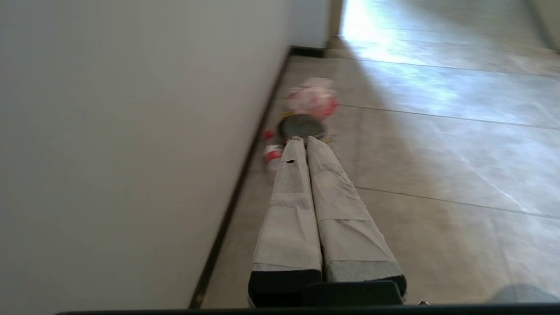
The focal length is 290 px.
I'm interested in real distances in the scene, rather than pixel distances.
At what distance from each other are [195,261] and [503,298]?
74.7 centimetres

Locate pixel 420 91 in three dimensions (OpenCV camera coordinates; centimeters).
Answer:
(60.5, -30.7, 123.4)

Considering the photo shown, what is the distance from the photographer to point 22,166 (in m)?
0.271

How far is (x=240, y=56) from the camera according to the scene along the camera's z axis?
78.7cm

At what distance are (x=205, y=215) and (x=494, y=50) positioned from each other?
5.226 ft

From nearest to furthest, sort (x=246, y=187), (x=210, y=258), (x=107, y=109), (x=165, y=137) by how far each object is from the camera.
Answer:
(x=107, y=109)
(x=165, y=137)
(x=210, y=258)
(x=246, y=187)

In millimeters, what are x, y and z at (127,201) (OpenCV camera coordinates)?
(-229, 58, 425)

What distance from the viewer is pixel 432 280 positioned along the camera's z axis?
723 mm

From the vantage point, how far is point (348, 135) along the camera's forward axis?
1.077 meters

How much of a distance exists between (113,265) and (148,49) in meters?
0.322

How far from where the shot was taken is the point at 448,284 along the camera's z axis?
715mm

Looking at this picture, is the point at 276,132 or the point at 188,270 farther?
the point at 276,132

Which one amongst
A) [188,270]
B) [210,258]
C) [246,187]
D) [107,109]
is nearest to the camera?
[107,109]

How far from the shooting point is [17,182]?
0.883ft

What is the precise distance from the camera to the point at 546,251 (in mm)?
755

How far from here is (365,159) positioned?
997 millimetres

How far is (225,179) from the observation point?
0.808 m

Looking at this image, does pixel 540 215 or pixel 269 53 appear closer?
pixel 540 215

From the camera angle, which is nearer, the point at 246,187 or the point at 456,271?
the point at 456,271

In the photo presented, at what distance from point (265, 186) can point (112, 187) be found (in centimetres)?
58.3

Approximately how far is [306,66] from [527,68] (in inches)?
39.75

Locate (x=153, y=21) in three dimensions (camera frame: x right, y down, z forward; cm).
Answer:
(-19.0, -21.0, 42.3)

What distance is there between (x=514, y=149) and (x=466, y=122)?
179 mm
